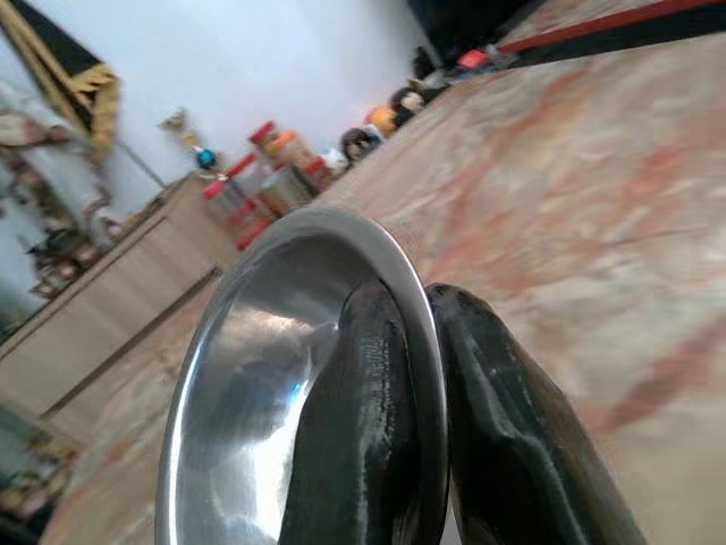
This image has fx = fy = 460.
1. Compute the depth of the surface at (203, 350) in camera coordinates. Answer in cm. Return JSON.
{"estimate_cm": 16.3}
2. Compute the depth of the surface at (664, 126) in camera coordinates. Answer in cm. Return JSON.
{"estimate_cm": 35.7}
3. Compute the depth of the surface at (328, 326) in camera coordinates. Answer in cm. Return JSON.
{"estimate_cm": 15.6}
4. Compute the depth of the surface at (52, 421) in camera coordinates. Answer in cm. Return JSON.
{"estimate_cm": 102.8}
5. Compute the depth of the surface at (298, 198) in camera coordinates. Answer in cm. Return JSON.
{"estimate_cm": 124.0}
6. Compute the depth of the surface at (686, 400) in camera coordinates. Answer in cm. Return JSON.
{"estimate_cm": 20.0}
